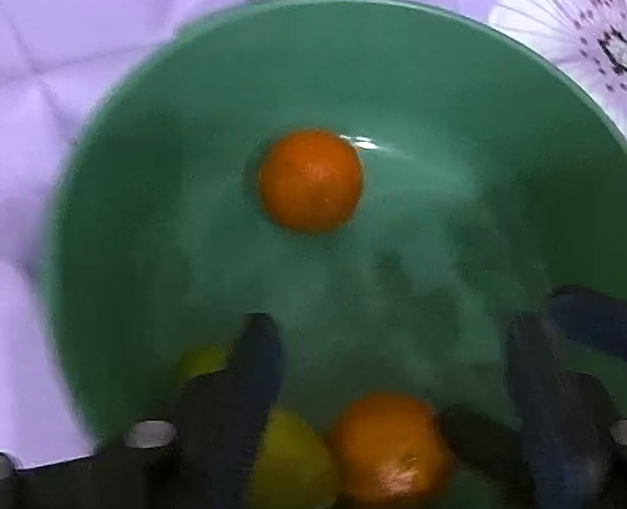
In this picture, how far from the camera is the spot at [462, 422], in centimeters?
~12.4 centimeters.

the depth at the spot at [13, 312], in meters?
~0.188 meters.

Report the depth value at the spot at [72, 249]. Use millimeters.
~161 millimeters.

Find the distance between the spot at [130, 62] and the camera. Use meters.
~0.255 meters.

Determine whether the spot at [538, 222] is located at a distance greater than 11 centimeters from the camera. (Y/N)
Y.

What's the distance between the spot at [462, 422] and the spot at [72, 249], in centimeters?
~11.9 centimeters.

